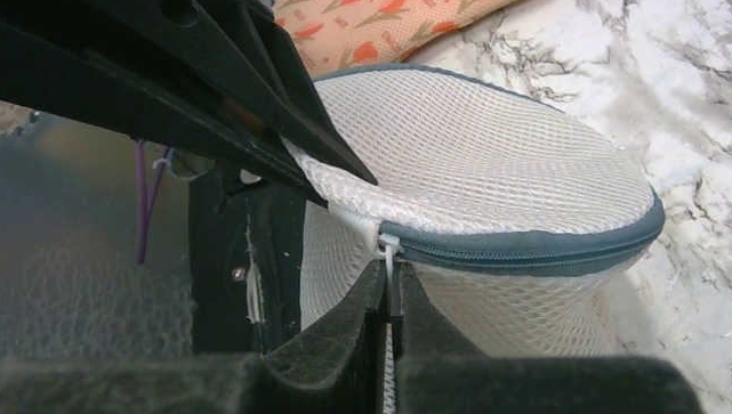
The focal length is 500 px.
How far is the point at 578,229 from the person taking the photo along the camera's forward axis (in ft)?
0.485

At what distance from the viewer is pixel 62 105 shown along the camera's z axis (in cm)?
14.2

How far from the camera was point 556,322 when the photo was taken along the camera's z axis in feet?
0.610

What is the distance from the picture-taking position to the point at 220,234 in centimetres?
44.4

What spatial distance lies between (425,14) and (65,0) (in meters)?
0.337

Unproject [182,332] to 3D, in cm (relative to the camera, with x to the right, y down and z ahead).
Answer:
(-14.5, 10.0, 40.8)

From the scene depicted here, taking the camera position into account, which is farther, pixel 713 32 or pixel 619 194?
pixel 713 32

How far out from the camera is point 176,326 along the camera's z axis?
41.3 centimetres

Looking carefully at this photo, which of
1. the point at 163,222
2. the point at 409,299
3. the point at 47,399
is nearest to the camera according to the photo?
the point at 47,399

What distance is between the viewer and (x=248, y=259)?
0.414 metres

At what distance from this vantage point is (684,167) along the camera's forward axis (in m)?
0.287

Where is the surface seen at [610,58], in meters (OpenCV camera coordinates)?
(0.182, -0.111, 0.352)

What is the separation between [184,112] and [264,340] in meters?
0.249

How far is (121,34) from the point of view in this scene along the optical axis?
0.467 feet

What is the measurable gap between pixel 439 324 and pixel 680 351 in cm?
21.7

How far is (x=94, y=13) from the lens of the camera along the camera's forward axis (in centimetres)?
13.6

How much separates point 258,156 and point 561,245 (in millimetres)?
97

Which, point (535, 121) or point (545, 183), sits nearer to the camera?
point (545, 183)

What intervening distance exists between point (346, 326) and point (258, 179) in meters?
0.368

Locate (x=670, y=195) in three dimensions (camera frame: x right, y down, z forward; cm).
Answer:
(18.5, -0.7, 28.3)

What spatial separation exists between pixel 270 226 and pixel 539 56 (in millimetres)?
260

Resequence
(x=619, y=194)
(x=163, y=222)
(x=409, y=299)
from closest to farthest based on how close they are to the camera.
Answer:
(x=409, y=299) → (x=619, y=194) → (x=163, y=222)

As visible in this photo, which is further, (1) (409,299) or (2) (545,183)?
(2) (545,183)
